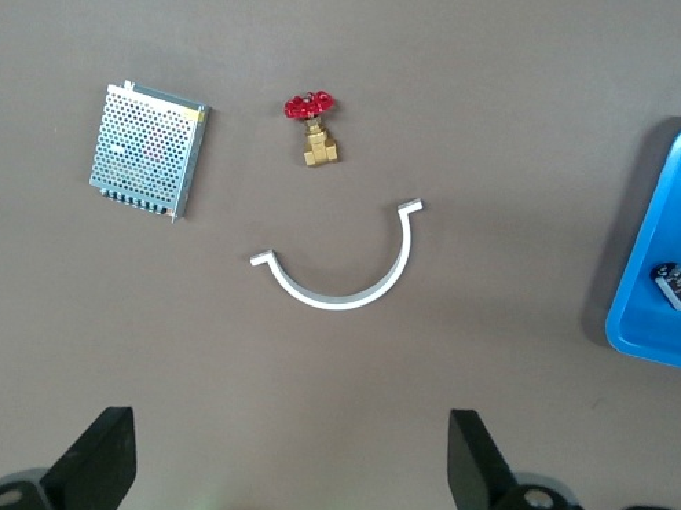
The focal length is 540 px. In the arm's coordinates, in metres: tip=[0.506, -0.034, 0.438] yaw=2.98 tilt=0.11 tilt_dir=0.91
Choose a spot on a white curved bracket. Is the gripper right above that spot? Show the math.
White curved bracket: pixel (334, 303)
Spot straight below the gripper: (336, 219)
Gap right in the image ≈ -0.003 m
Gap up in the image ≈ -0.094 m
Image right, in the arm's axes = (cos(yaw), sin(yaw)) = (cos(2.98), sin(2.98)) = (-0.987, 0.161)
Image up, in the arm's axes = (-sin(yaw), cos(yaw)) = (-0.161, -0.987)
Move = gap right × image right + gap up × image up = -0.003 × (-0.987, 0.161) + (-0.094) × (-0.161, -0.987) = (0.018, 0.092) m
Target = tip + move = (0.506, -0.034) + (0.018, 0.092) = (0.524, 0.058) m
Length of the move = √(0.018² + 0.092²) = 0.094 m
Lined up (within 0.02 m)? 0.094 ≥ 0.02, so no
